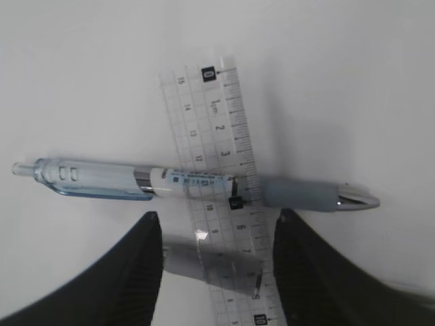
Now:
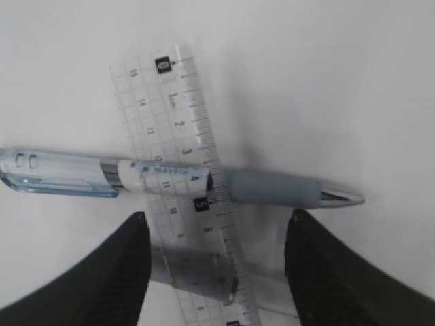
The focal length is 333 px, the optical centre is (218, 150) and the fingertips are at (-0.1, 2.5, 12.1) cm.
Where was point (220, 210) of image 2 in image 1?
[252, 209]
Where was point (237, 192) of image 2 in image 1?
[269, 195]
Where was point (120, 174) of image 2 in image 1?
[152, 181]
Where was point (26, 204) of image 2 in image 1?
[72, 208]
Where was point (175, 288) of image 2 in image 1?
[208, 281]
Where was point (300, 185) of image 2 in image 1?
[321, 189]
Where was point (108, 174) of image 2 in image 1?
[140, 181]
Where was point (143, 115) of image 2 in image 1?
[187, 118]
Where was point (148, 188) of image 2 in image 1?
[178, 193]
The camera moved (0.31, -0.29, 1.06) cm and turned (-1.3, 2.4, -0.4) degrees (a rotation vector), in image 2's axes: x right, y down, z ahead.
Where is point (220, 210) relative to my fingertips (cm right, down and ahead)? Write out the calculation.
In image 1: (252, 209)
Lens distortion: too large to triangulate
Depth: about 12.3 cm
Right of the camera = (x - centre x) * depth / focal length = (220 - 218) * 12.3 / 333 = 0.1 cm
Down from the camera = (y - centre y) * depth / focal length = (210 - 150) * 12.3 / 333 = 2.2 cm
From the fingertips = (right, down, depth) - fingertips = (0.1, 2.2, 12.3) - (-0.1, 2.5, 12.1) = (0.2, -0.3, 0.2) cm
Would the fingertips close on that exact spot? yes
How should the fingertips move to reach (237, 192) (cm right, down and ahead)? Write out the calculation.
In image 1: (269, 195)
Lens distortion: too large to triangulate
Depth: about 11.8 cm
Right of the camera = (x - centre x) * depth / focal length = (237 - 218) * 11.8 / 333 = 0.7 cm
Down from the camera = (y - centre y) * depth / focal length = (192 - 150) * 11.8 / 333 = 1.5 cm
From the fingertips = (right, down, depth) - fingertips = (0.7, 1.5, 11.8) - (-0.1, 2.5, 12.1) = (0.8, -1.0, -0.3) cm
Would the fingertips close on that exact spot? maybe
